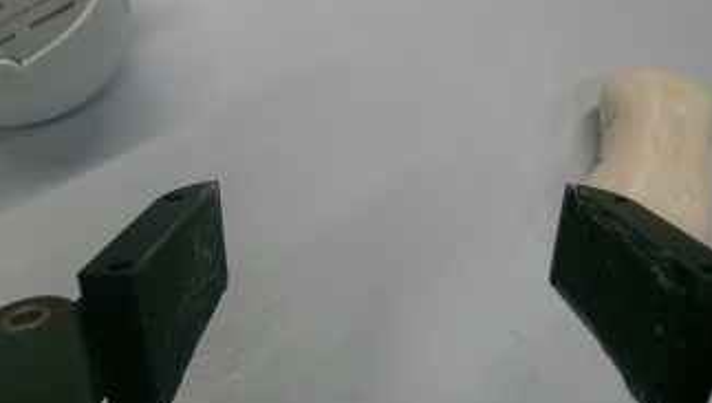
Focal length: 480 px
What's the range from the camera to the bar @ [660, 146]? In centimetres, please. 18.5 cm
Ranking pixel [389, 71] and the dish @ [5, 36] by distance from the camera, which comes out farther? pixel [389, 71]
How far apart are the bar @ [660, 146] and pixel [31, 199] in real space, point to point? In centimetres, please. 24.2 cm
